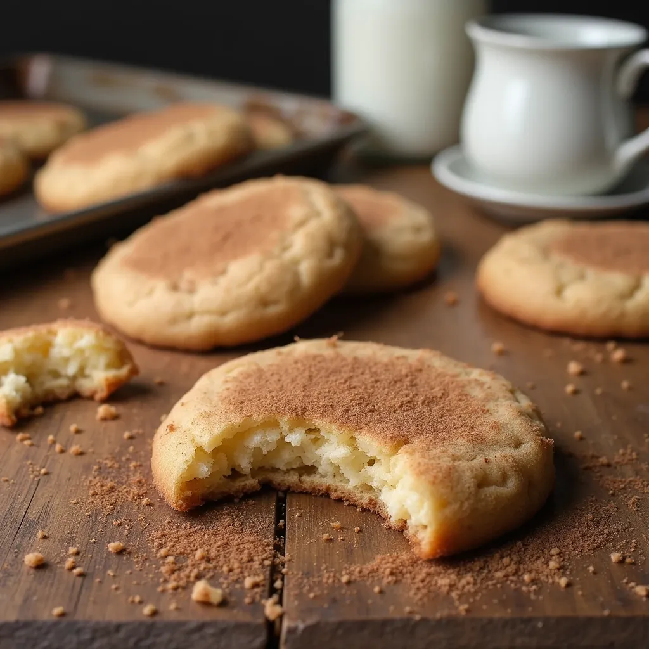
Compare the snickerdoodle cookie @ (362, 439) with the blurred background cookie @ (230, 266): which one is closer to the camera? the snickerdoodle cookie
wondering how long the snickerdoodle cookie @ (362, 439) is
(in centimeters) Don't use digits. nine centimetres
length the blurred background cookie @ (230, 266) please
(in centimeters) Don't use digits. seven centimetres
